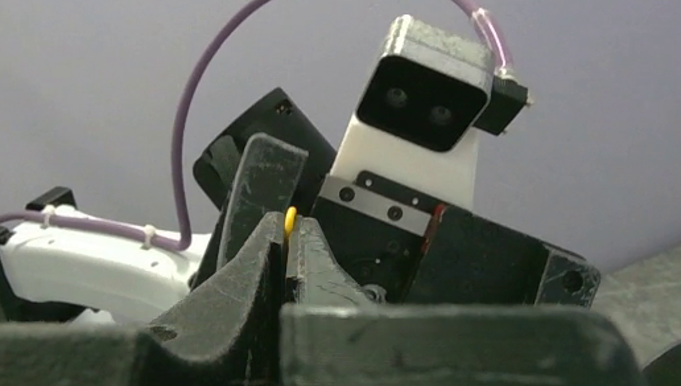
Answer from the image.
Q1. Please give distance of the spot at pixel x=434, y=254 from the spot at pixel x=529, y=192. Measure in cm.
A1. 60.1 centimeters

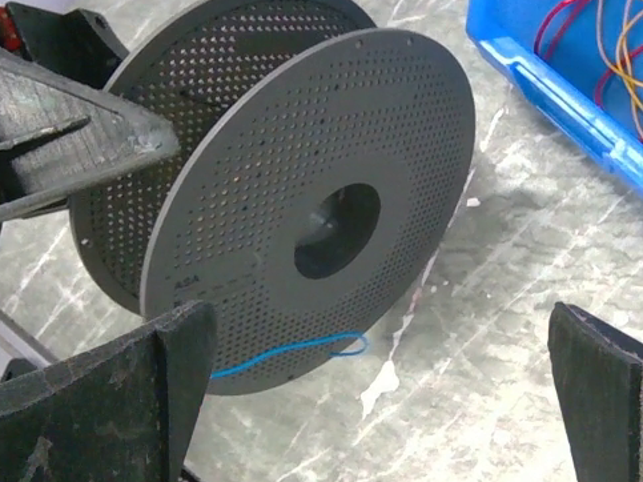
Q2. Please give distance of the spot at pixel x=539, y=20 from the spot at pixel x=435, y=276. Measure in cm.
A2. 16.4 centimeters

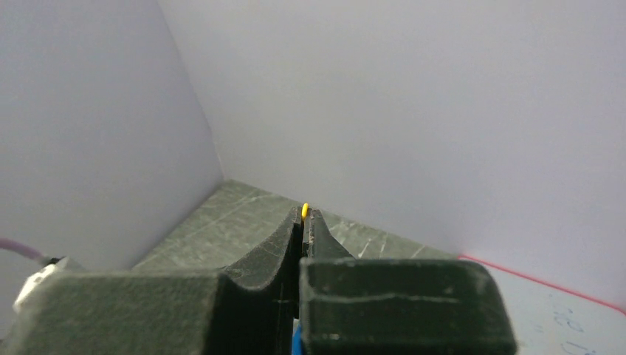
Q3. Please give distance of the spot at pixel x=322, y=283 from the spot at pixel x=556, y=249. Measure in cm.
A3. 72.6 centimeters

